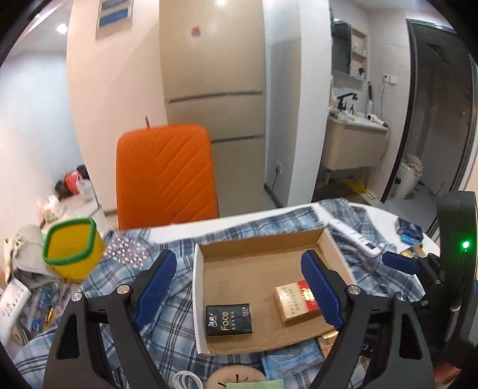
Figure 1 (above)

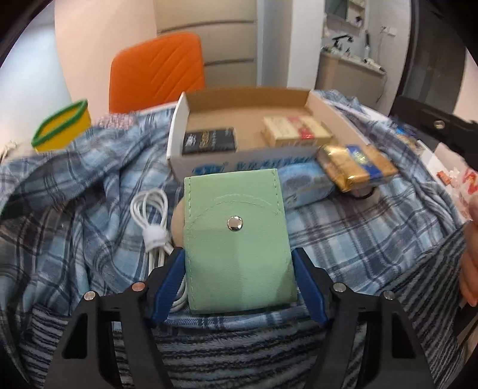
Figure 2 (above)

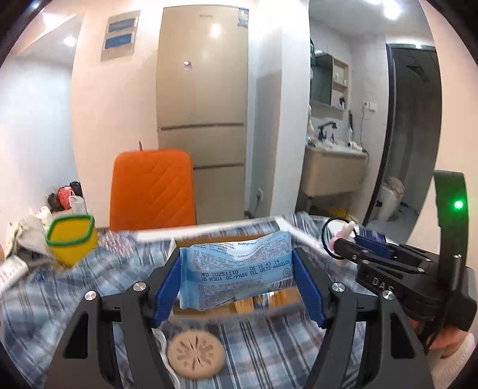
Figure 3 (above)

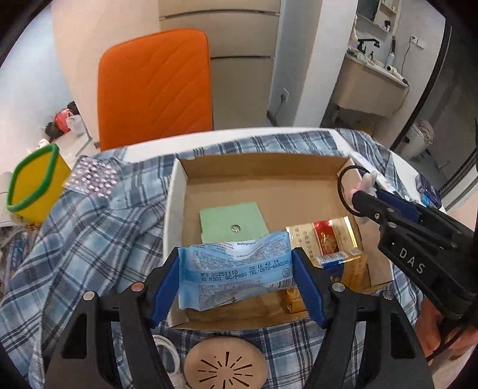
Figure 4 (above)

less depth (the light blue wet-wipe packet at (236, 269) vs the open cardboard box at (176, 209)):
The light blue wet-wipe packet.
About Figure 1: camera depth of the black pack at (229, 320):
22cm.
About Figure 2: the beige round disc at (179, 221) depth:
15cm.
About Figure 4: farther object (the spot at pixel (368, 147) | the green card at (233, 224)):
The spot at pixel (368, 147).
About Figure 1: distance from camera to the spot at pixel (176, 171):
52cm.
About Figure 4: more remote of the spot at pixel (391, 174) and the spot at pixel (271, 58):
The spot at pixel (271, 58).
